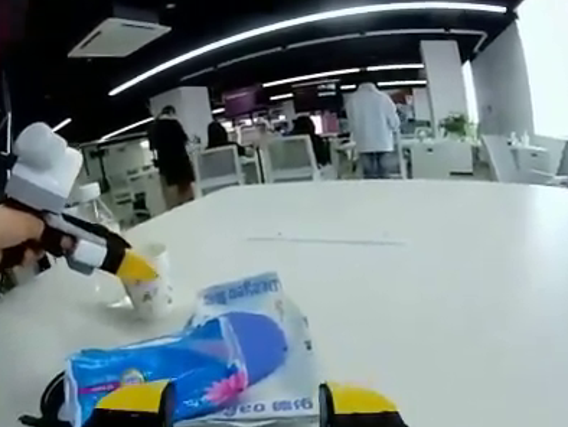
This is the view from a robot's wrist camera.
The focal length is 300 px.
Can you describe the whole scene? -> A white table in an office has blue and white packaging on it, along with a patterned cup and a clear bottle on the left. Another yellow-tipped gripper reaches in from the left beside the cup. In the background, people stand and sit among desks and chairs under long ceiling lights.
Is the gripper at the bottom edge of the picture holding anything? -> No, its two yellow-tipped fingers are apart with nothing clearly gripped between them.
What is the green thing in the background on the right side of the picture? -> A leafy plant
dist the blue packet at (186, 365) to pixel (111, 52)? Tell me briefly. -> The distance of the blue packet at (186, 365) from pixel (111, 52) is about 13.4 feet.
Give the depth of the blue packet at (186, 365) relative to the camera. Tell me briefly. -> Along the camera's viewing axis, the blue packet at (186, 365) is 0.7 feet out.
